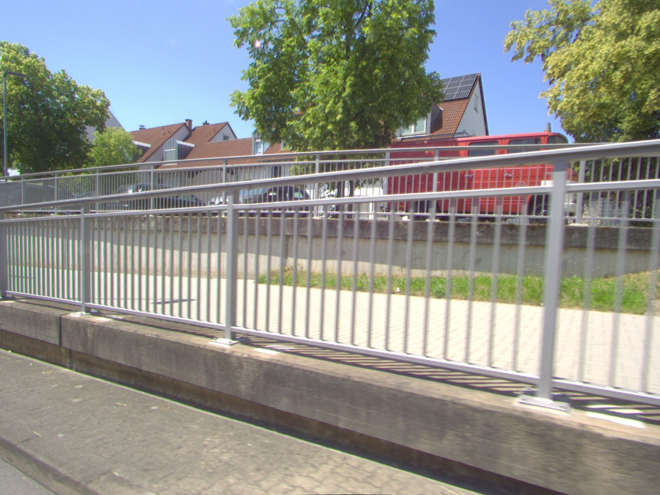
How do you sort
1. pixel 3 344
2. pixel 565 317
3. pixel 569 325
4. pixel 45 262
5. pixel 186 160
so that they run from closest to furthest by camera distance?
pixel 569 325
pixel 565 317
pixel 45 262
pixel 3 344
pixel 186 160

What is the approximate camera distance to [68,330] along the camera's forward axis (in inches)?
184

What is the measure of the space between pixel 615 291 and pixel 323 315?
4005mm

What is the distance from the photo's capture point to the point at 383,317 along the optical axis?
483cm

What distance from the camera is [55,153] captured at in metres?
20.0

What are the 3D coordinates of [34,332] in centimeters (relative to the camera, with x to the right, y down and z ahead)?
(-369, 102, 520)

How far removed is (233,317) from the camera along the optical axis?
464 centimetres

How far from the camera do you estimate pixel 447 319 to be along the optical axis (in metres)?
4.64

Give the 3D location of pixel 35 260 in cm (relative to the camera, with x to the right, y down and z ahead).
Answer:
(-391, 17, 555)

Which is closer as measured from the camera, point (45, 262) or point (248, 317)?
point (248, 317)

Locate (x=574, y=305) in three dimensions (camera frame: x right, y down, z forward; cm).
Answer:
(320, 73, 516)

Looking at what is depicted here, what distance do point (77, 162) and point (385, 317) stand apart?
67.1 ft

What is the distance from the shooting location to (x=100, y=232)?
462 cm

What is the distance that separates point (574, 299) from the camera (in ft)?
17.2

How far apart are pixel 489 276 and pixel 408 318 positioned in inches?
115

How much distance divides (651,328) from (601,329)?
1.63ft

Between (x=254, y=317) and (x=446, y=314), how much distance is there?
2299mm

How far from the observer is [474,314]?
4947mm

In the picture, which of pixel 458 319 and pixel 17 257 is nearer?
pixel 458 319

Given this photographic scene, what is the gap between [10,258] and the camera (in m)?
5.95

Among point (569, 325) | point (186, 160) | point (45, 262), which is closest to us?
point (569, 325)

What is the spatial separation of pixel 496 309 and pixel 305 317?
8.23 ft
